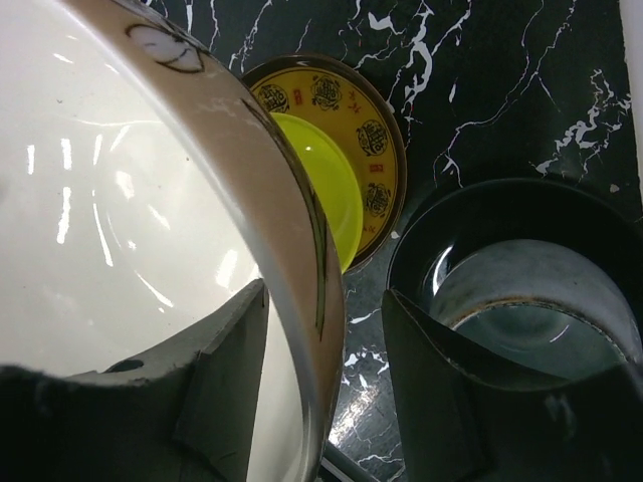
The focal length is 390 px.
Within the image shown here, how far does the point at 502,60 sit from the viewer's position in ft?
0.706

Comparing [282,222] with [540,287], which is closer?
[282,222]

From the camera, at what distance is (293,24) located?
257 mm

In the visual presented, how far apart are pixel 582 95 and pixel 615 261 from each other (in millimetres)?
89

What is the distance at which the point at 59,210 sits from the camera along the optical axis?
0.158 m

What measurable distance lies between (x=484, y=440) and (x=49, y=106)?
0.154 m

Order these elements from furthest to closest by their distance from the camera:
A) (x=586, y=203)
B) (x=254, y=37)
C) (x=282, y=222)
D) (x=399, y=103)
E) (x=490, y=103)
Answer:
(x=254, y=37), (x=399, y=103), (x=490, y=103), (x=586, y=203), (x=282, y=222)

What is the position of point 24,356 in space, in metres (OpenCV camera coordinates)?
(-0.136, 0.051, 0.176)

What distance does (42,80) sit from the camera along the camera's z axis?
121 mm

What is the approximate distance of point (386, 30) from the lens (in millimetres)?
235

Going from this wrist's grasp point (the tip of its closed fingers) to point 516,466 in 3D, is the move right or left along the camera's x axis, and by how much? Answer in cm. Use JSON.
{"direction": "right", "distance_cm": 2.6}

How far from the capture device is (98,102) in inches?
4.98

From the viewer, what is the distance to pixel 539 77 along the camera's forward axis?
0.691 ft

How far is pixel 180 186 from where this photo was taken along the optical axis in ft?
0.475

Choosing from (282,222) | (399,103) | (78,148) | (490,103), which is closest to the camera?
(282,222)

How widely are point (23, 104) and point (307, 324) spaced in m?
0.126

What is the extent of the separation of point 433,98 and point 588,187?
0.100 m

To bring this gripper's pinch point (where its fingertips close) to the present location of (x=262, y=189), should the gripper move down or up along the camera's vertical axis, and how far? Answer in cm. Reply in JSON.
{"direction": "up", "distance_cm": 3.0}

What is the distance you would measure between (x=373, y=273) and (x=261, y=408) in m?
0.162

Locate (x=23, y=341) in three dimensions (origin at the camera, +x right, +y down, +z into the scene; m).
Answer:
(-0.134, 0.043, 0.173)

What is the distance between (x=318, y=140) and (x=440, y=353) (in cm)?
17.2

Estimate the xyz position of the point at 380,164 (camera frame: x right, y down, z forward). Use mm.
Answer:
(35, -52, 252)

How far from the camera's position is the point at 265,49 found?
0.269 m

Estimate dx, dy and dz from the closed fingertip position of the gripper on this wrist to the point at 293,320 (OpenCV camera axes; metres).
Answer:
(-0.004, -0.006, -0.077)

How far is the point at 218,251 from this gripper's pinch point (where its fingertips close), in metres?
0.045

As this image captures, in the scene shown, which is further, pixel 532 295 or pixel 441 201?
pixel 441 201

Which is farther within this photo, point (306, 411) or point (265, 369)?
point (265, 369)
